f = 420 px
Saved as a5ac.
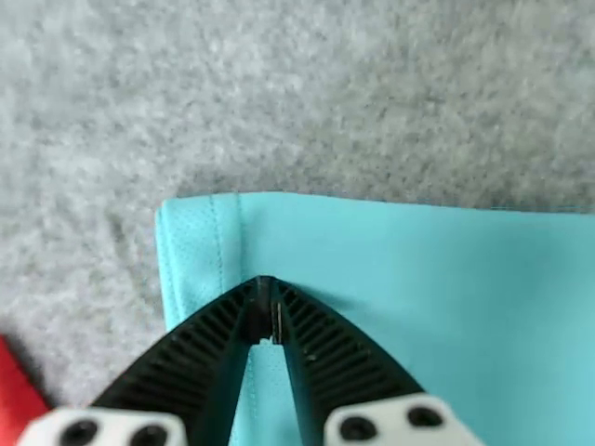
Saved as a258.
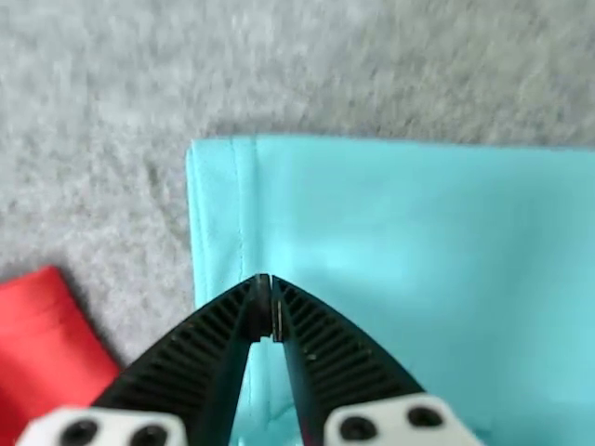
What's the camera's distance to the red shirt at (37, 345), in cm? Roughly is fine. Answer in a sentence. I'd say 14 centimeters.
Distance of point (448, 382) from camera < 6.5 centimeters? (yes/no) no
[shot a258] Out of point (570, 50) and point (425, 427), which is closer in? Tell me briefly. Looks like point (425, 427).
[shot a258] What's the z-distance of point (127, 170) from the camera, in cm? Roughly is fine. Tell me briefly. About 14 centimeters from the camera.
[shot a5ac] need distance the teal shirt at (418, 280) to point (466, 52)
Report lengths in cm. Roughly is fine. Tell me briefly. Looks like 6 centimeters.
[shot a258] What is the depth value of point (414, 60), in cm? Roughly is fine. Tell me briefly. About 13 centimeters from the camera.
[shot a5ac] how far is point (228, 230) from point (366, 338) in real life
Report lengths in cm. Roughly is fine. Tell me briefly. Around 4 centimeters, point to point.
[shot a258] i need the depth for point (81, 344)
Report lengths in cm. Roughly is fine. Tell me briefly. Maybe 15 centimeters.
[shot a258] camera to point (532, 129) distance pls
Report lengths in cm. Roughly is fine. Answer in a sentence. I'd say 13 centimeters.
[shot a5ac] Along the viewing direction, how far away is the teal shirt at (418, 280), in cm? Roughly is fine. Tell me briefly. Maybe 12 centimeters.
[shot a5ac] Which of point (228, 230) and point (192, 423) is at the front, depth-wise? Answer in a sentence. It looks like point (192, 423) is nearer.
